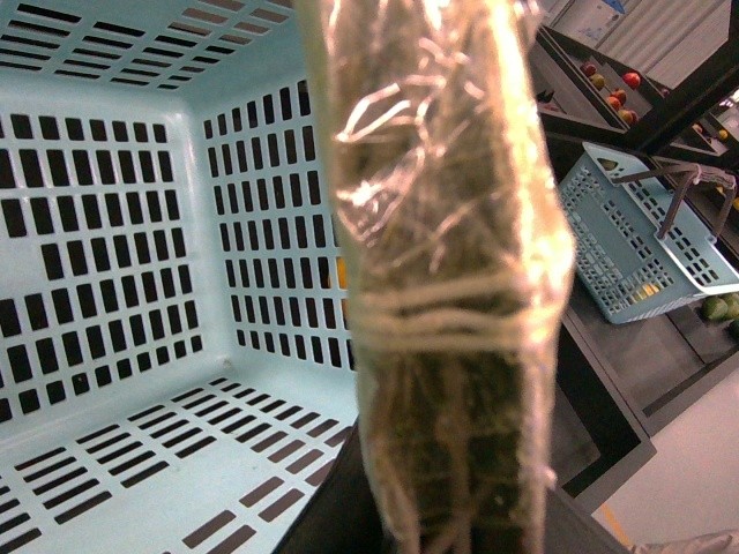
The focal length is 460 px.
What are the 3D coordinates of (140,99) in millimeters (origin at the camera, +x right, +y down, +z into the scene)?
(-151, -121, 302)

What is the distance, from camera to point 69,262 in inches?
11.02

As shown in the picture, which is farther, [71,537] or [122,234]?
[122,234]

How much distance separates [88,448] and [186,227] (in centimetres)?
15.5

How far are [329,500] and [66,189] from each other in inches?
11.41

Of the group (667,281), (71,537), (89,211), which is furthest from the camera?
(667,281)

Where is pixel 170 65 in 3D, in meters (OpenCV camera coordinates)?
(-0.118, -0.129, 0.271)

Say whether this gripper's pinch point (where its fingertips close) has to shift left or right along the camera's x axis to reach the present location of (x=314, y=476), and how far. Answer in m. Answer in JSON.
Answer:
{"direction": "left", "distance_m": 0.038}

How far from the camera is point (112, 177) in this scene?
0.295 m

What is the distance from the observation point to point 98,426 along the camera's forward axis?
28.9 centimetres

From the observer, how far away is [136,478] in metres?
0.243

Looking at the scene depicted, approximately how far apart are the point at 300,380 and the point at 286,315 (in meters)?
0.046

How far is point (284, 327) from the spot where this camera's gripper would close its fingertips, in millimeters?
234

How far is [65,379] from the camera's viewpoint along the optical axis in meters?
0.281

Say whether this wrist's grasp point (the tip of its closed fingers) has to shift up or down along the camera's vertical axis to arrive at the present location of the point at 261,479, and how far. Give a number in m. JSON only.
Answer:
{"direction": "down", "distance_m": 0.084}

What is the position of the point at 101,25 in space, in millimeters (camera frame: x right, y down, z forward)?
(-130, -124, 221)

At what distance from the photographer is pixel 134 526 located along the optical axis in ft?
0.695

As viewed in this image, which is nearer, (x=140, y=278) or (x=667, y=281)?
(x=140, y=278)

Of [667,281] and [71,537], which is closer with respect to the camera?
[71,537]

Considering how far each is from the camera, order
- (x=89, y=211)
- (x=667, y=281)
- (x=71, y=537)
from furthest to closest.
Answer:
(x=667, y=281) → (x=89, y=211) → (x=71, y=537)

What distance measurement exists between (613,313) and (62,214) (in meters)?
1.089

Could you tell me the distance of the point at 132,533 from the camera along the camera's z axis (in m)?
0.208

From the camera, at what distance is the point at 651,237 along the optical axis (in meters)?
0.968

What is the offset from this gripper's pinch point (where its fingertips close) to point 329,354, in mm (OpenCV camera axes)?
(-36, 29, 205)

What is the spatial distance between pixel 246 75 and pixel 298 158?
6.0 centimetres

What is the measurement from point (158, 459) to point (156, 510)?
1.57 inches

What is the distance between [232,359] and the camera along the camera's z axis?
35.0cm
